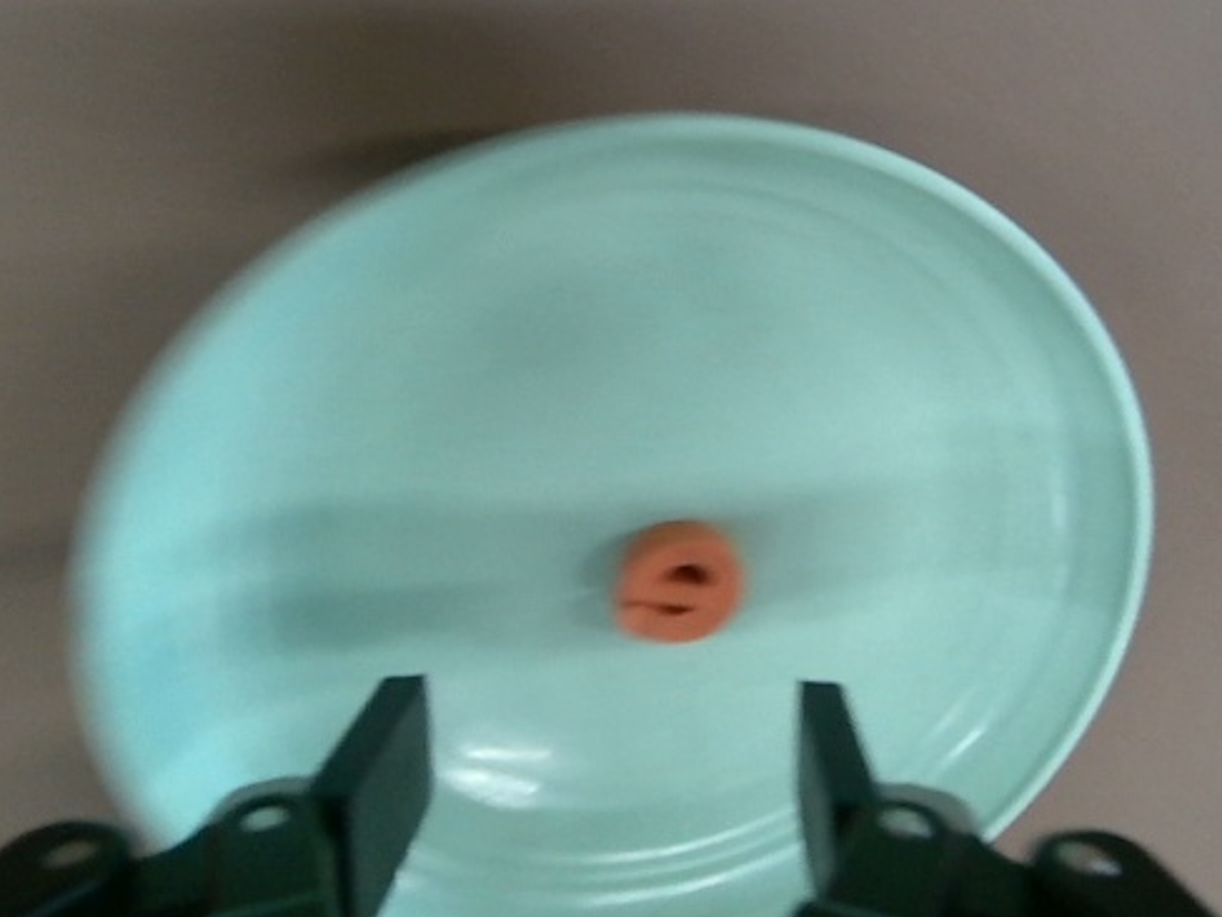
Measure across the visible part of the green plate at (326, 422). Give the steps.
Physical size: about 20.7 cm
Opposite edges: (78, 543), (1150, 543)
Size in the image = 1150 - 78 = 1072 px
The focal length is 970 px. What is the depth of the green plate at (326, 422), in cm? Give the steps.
Distance from the camera = focal length * physical size / size in the image = 970 * 20.7 / 1072 = 18.7 cm
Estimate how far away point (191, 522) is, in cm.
16.3
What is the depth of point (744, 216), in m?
0.17
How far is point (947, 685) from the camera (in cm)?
21.8
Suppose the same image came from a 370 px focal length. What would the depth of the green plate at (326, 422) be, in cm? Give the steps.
Distance from the camera = focal length * physical size / size in the image = 370 * 20.7 / 1072 = 7.1 cm
